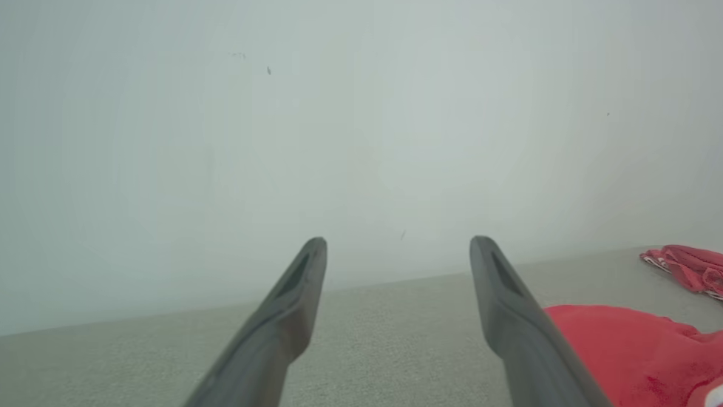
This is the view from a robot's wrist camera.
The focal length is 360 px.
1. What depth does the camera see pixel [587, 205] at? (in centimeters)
I'd say 66.5 cm.
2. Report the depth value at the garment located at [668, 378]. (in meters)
Approximately 0.186 m.
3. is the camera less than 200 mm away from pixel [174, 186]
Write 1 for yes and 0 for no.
0
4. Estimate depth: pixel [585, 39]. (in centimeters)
57.5 cm from the camera.
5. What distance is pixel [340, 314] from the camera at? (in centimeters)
Looks like 36.4 cm.
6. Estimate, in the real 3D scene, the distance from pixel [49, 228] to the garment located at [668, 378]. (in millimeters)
Roughly 647 mm in a straight line.
